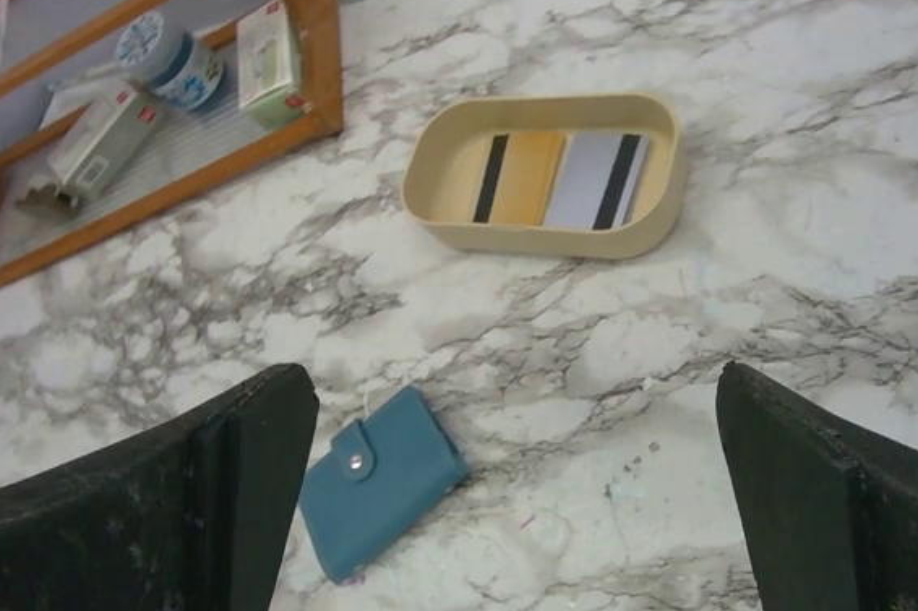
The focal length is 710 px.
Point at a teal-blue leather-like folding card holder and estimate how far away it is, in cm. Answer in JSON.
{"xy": [391, 469], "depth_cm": 42.6}
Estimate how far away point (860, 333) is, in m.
0.374
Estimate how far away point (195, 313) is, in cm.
57.8
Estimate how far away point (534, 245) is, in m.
0.449
